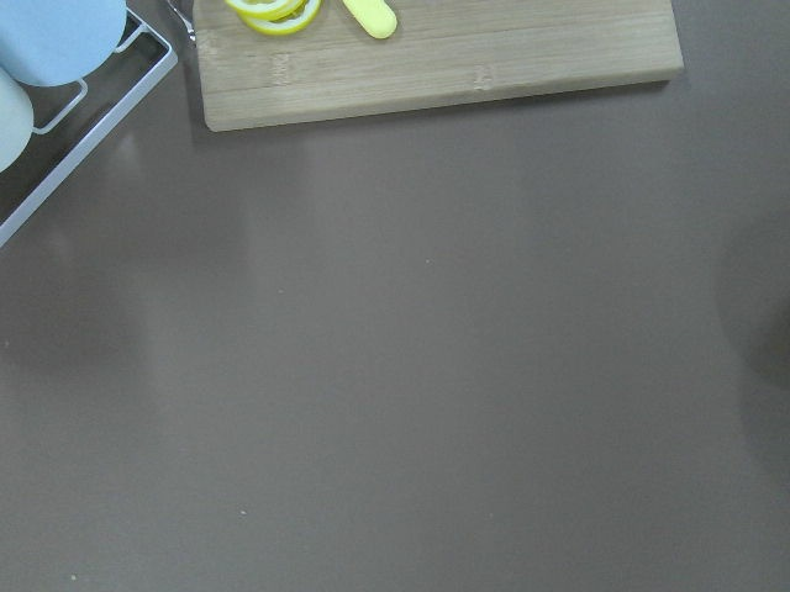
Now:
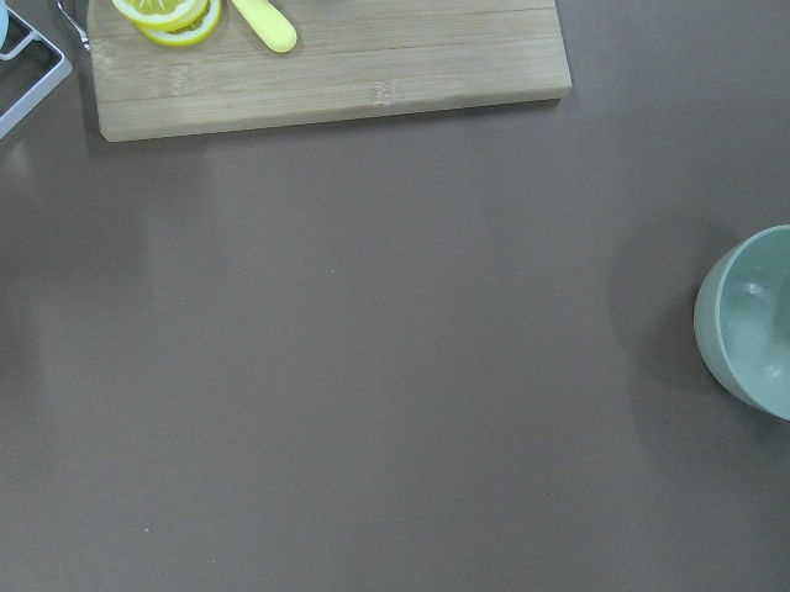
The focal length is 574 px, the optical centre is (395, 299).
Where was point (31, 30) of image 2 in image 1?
[140, 22]
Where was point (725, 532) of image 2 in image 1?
out of view
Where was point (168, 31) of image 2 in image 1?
[270, 20]
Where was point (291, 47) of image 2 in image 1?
[391, 33]
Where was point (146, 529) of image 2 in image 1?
[243, 512]
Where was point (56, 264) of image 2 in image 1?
[162, 251]
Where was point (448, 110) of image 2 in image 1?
[549, 94]
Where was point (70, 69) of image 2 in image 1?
[176, 61]
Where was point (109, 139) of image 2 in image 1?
[213, 129]
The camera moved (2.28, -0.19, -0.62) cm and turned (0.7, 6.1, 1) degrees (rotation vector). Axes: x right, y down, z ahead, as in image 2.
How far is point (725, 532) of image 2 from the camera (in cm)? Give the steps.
Same point in image 1: out of view, so can't triangulate
Depth ≈ 41.8 cm
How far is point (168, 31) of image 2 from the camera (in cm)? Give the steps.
Same point in image 1: (270, 20)
Lens distortion: small
Without the rotation = (270, 20) rotated by (-0.7, -6.1, -1) degrees = (200, 23)
Shift in x = 200 - 168 = 32 px
Pixels from centre = 200 - 395 = -195 px
Depth = (focal length · move right - pixels from centre · move ahead) / shift = (574 · 2.28 - (-195) · (-0.62)) / 32 = (1308.72 - 120.9) / 32 = 1187.82 / 32 = 37.1 cm
